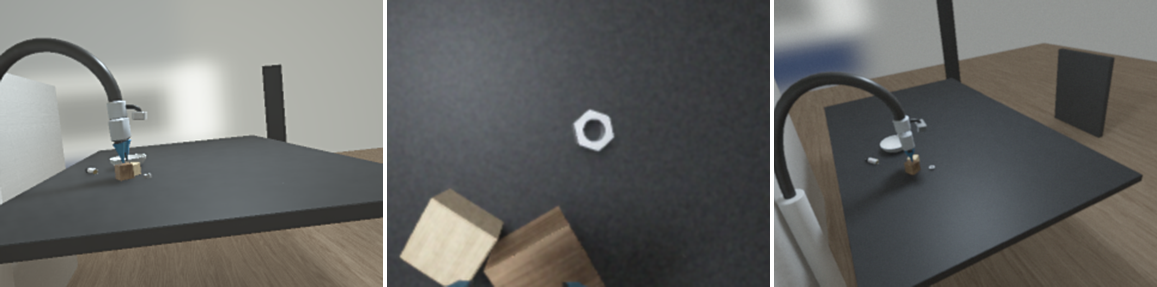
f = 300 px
Q1. distance the nut at (603,130) and the point at (437,137)
A rough figure will do.
A1. 4 inches

Q2. distance the point at (675,5) and the block at (452,238)
A rough figure will do.
A2. 8 inches

Q3. distance the cube at (540,271) and the point at (520,187)
A rough figure will do.
A3. 2 inches

Q4. distance the point at (604,177) and the point at (737,276)
A rough figure will do.
A4. 5 inches

Q5. Compare the depth of the nut at (603,130) and the block at (452,238). Which is farther?
A5. the nut

Q6. How far does the camera sit from the cube at (540,271)? A rough figure will do.
A6. 5 inches

Q7. Depth of the point at (437,137) from the viewer? A rough figure will do.
A7. 6 inches

Q8. How far does the point at (520,187) lie from the point of view of this shot? A rough figure will do.
A8. 6 inches

